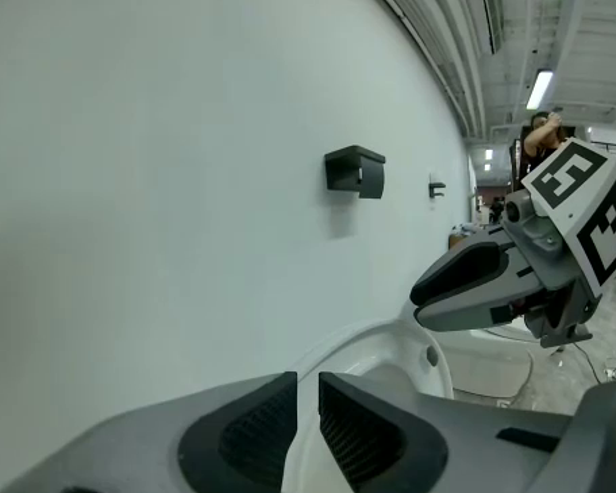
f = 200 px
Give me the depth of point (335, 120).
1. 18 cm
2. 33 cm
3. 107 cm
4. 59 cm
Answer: 4.
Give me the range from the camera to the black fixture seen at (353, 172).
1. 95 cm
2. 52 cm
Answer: 2.
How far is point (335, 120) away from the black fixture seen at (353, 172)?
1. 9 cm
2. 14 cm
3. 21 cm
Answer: 3.
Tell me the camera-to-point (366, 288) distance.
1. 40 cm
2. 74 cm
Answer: 2.
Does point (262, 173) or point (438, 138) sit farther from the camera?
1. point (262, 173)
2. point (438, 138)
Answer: 2.
